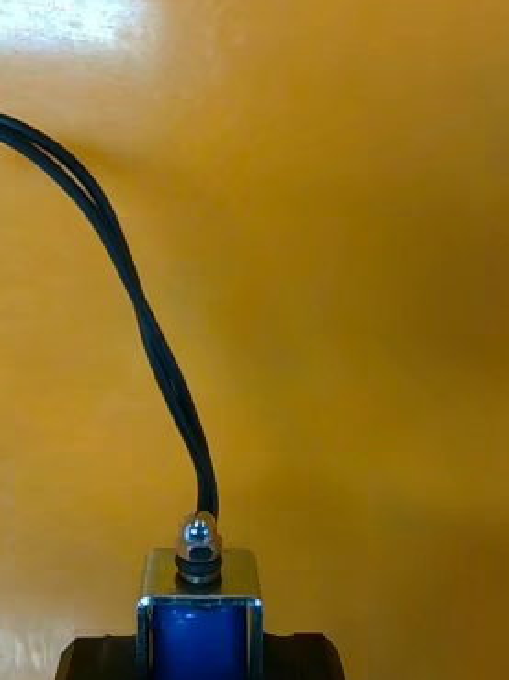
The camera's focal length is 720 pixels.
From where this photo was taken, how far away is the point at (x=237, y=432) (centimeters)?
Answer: 13.2 centimeters
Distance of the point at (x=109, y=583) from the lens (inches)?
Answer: 5.5 inches
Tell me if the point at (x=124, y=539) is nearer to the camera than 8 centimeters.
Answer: No
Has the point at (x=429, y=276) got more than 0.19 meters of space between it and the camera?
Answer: No
